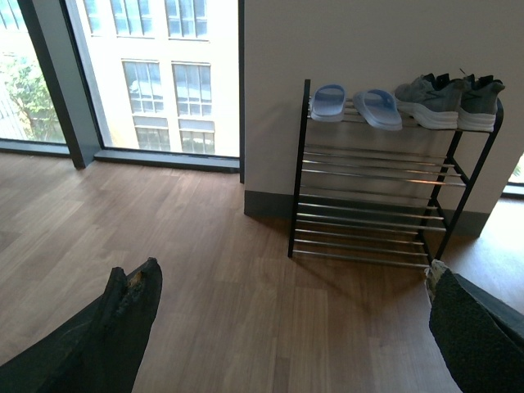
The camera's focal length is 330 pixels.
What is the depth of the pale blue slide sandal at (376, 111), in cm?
83.4
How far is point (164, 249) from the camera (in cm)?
113.0
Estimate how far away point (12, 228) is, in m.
1.225
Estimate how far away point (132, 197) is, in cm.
140.7
